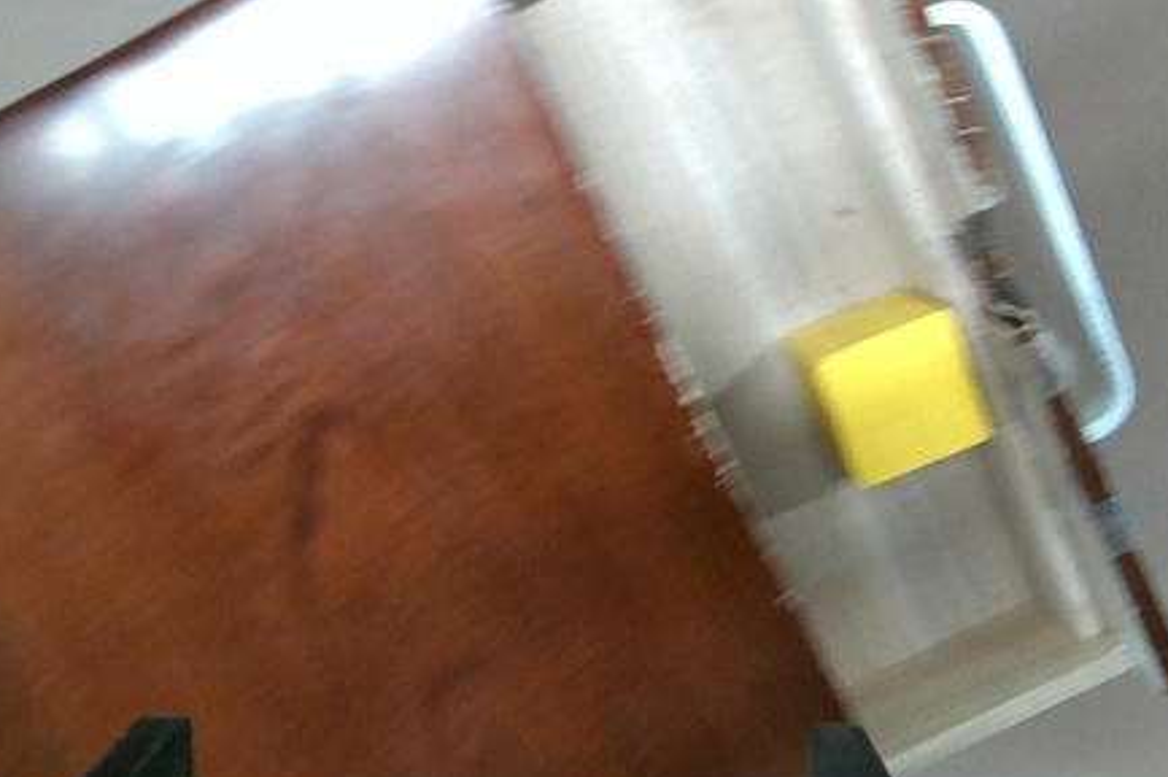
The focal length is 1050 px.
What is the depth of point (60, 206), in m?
0.292
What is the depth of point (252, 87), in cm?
28.7
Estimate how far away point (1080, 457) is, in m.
0.347
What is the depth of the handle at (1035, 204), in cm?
37.8
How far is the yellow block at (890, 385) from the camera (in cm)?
35.0
